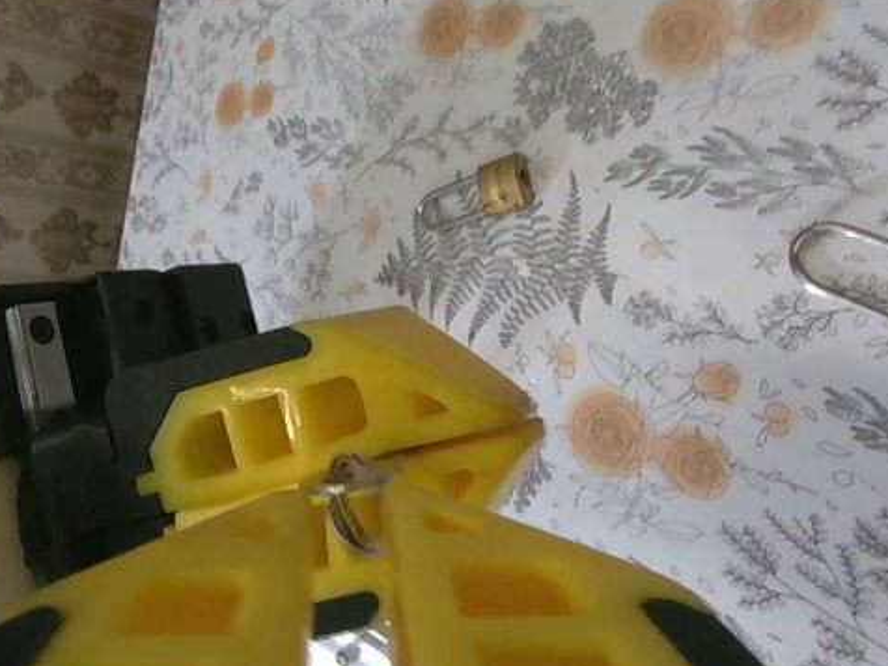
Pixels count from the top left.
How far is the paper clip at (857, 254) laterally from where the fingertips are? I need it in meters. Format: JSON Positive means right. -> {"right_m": 0.206}
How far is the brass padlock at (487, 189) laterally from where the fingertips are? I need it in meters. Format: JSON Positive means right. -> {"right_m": 0.082}
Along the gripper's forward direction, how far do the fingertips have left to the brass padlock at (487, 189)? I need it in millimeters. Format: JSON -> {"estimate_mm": 302}
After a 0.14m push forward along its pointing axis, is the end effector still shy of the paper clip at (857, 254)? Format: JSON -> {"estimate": true}
